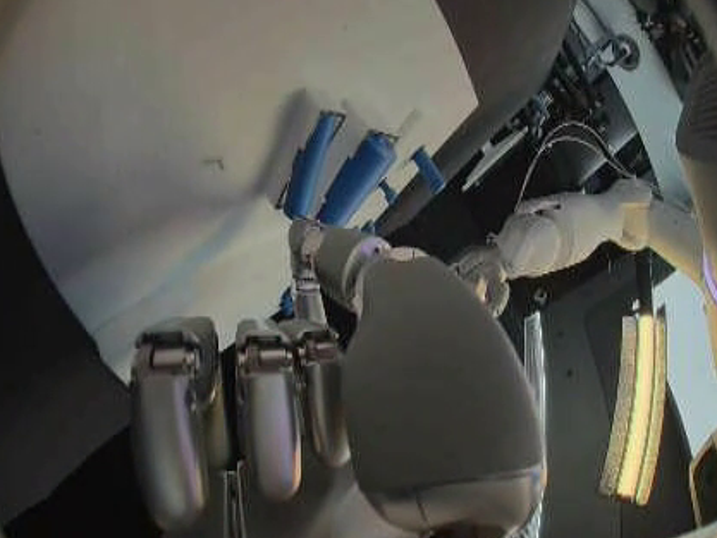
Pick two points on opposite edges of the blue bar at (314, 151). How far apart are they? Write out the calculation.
True size ≈ 4.8 cm
Endpoints: (293, 216), (327, 112)
Size in pixels = √((327 − 293)² + (216 − 112)²) = 109 px
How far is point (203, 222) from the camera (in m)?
0.101
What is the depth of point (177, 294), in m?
0.124
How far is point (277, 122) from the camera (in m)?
0.090
